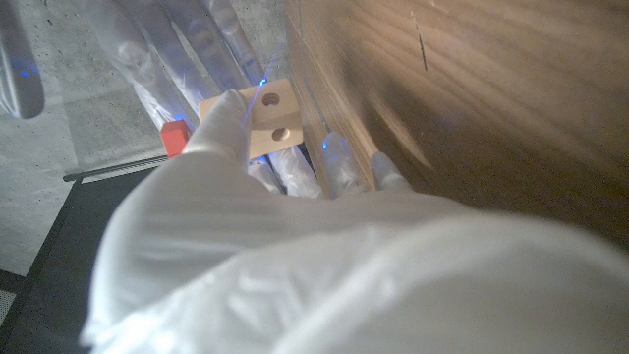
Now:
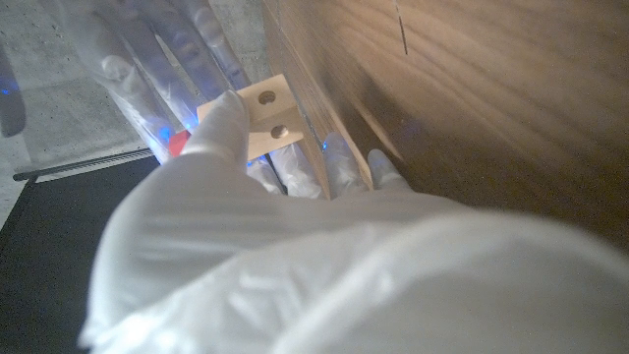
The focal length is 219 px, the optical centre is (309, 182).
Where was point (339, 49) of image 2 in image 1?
[360, 62]
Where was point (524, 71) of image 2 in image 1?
[541, 92]
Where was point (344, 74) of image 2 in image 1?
[364, 85]
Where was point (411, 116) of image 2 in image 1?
[430, 129]
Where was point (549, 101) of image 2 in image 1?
[567, 122]
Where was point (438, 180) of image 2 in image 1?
[458, 192]
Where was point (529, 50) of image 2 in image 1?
[546, 73]
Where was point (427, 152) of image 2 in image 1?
[446, 165]
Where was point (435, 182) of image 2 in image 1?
[455, 194]
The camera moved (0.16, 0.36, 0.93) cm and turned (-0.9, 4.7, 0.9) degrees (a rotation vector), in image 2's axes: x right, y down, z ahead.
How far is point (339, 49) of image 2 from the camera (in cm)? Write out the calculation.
In image 1: (360, 62)
Lens distortion: small, but non-square pixels can throw off triangulation
Depth ≈ 22.2 cm
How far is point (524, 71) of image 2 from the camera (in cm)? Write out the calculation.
In image 1: (541, 92)
Lens distortion: small, but non-square pixels can throw off triangulation
Depth ≈ 8.3 cm
